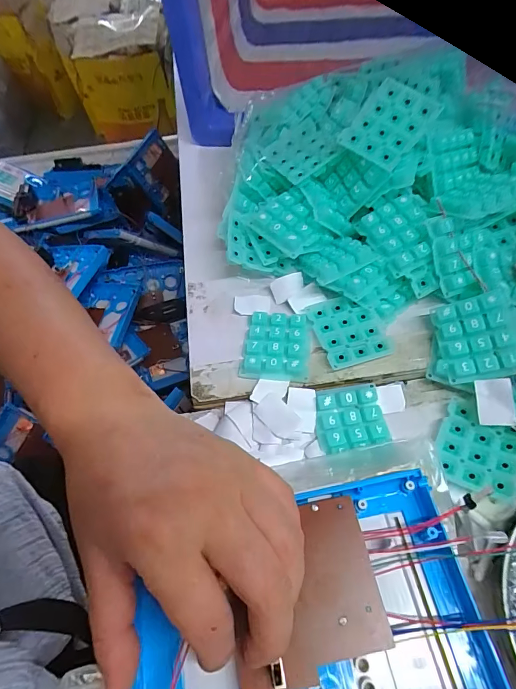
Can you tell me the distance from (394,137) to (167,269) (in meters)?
0.540

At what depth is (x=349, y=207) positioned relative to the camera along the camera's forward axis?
0.310 metres

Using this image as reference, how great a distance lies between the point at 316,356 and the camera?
0.287 m

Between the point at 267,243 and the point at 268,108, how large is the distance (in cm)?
14.5

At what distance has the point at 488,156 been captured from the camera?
1.042 feet

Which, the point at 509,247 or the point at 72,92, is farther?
the point at 72,92

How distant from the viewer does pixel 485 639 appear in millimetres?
175

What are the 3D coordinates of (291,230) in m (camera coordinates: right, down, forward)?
(0.026, -0.088, 0.297)

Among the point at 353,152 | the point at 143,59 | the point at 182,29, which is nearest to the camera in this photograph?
the point at 353,152

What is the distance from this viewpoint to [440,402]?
0.276 meters

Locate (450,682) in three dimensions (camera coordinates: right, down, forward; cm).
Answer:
(8.8, 15.4, 17.5)

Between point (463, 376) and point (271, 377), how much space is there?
0.130 m

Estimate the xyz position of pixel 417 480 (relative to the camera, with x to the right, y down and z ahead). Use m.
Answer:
(0.088, 0.075, 0.212)

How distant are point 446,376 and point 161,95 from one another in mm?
1347

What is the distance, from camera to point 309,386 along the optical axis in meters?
0.274

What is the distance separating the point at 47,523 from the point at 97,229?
23.25 inches

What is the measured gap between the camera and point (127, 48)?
1.104 m

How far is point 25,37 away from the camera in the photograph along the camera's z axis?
1450 mm

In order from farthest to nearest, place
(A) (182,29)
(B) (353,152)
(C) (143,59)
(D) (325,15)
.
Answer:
1. (C) (143,59)
2. (D) (325,15)
3. (A) (182,29)
4. (B) (353,152)

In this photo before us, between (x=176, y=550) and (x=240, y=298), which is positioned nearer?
(x=176, y=550)

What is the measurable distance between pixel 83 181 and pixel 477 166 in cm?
73.4

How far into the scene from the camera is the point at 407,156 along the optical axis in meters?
0.289

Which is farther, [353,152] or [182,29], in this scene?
[182,29]
